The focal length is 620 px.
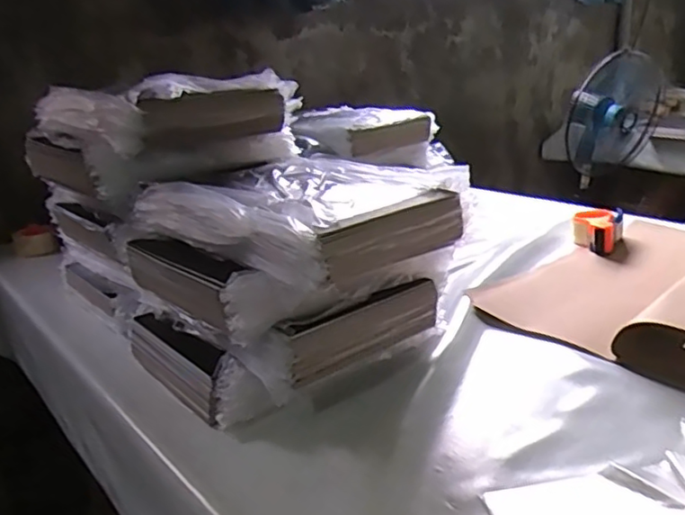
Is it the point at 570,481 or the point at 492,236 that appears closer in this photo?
the point at 570,481

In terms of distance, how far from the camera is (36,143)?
1062 millimetres

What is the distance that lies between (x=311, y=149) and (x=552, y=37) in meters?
1.74

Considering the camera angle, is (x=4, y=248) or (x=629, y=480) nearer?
(x=629, y=480)

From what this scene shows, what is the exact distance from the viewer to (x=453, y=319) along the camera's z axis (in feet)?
3.35

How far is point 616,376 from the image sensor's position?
81.7cm

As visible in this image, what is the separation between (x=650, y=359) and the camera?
79.6cm

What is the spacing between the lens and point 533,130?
2.69 metres

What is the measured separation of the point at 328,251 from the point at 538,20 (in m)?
2.32

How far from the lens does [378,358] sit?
32.33 inches

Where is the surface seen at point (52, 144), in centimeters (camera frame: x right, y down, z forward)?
(-45.2, -17.6, 95.9)

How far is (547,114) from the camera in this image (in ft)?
8.91

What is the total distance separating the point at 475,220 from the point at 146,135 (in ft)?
3.07

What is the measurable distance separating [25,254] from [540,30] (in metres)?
2.19

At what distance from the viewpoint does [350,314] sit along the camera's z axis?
30.40 inches

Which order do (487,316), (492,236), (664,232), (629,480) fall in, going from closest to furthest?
(629,480)
(487,316)
(664,232)
(492,236)

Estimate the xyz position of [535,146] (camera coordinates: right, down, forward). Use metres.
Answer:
(0.854, -0.491, 2.724)

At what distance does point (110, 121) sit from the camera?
0.91 meters

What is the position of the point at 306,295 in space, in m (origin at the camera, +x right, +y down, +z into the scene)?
(-0.041, 0.044, 0.707)

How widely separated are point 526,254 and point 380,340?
0.55 meters

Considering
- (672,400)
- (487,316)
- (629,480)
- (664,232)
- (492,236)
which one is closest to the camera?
(629,480)

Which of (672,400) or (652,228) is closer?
(672,400)

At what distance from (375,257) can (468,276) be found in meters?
0.47
